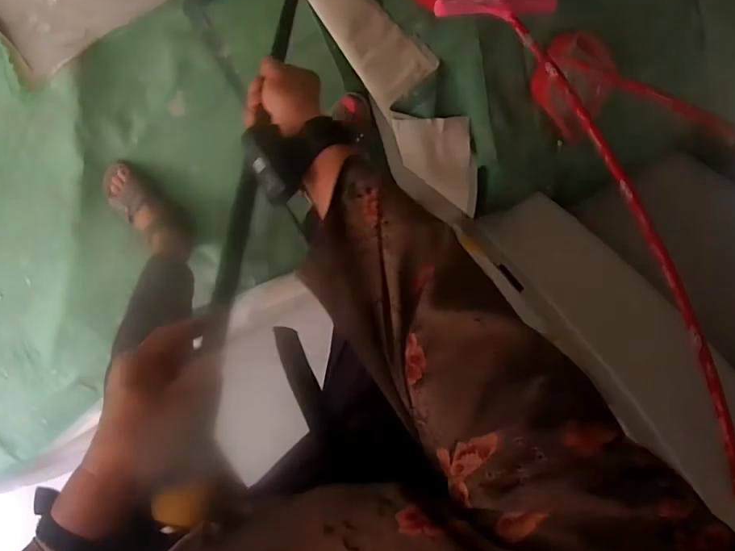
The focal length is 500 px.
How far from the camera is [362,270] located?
0.357 m

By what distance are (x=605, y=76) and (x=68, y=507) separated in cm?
136.6

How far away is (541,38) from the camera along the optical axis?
0.990 metres

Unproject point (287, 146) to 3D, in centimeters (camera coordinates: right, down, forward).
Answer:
(-6.7, -11.2, 42.0)

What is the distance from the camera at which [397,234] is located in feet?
1.166

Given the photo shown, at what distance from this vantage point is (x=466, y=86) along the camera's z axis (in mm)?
1019

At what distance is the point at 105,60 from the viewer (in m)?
0.745

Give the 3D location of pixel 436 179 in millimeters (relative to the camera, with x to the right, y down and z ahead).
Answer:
(158, -209, 1086)

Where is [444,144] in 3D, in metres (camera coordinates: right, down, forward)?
(0.176, -0.279, 1.052)

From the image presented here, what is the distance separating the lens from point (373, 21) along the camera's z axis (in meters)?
0.891

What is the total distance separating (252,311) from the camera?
1.009 metres

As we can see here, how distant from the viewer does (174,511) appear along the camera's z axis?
0.289m

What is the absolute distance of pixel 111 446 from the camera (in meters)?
0.267
